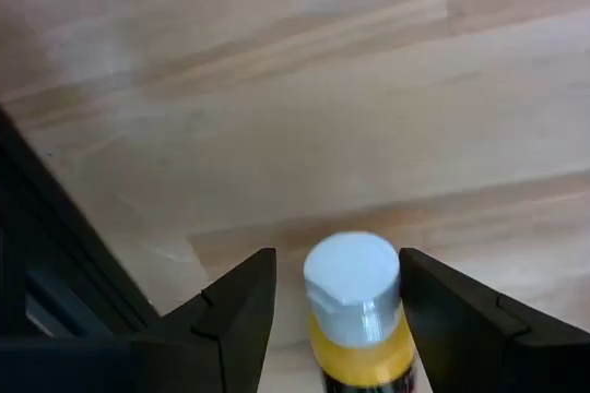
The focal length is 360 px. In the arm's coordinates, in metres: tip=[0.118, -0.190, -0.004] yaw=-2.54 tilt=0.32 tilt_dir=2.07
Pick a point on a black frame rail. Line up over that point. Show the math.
Black frame rail: pixel (21, 251)
Spot straight below the gripper: (340, 261)
Error right in the picture ~ -0.086 m
Error up in the picture ~ 0.015 m
Picture right, in the arm's axes = (cos(yaw), sin(yaw)) = (cos(-2.54), sin(-2.54)) = (-0.824, -0.566)
Picture up, in the arm's axes = (-sin(yaw), cos(yaw)) = (0.566, -0.824)
Move = error right * picture right + error up * picture up = -0.086 * (-0.824, -0.566) + 0.015 * (0.566, -0.824) = (0.079, 0.036) m
New position = tip + move = (0.118, -0.190) + (0.079, 0.036) = (0.197, -0.154) m
Distance to move = sqrt(0.079**2 + 0.036**2) = 0.087 m
Lined up to begin with (within 0.02 m)? 0.087 >= 0.02, so no
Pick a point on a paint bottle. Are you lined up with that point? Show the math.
Paint bottle: pixel (358, 318)
Spot straight below the gripper: (340, 261)
Error right in the picture ~ 0.004 m
Error up in the picture ~ 0.002 m
Picture right, in the arm's axes = (cos(yaw), sin(yaw)) = (cos(-2.54), sin(-2.54)) = (-0.824, -0.566)
Picture up, in the arm's axes = (-sin(yaw), cos(yaw)) = (0.566, -0.824)
Move = error right * picture right + error up * picture up = 0.004 * (-0.824, -0.566) + 0.002 * (0.566, -0.824) = (-0.002, -0.004) m
New position = tip + move = (0.118, -0.190) + (-0.002, -0.004) = (0.116, -0.194) m
Distance to move = sqrt((-0.002)**2 + (-0.004)**2) = 0.004 m
Lined up (within 0.02 m)? 0.004 < 0.02, so yes
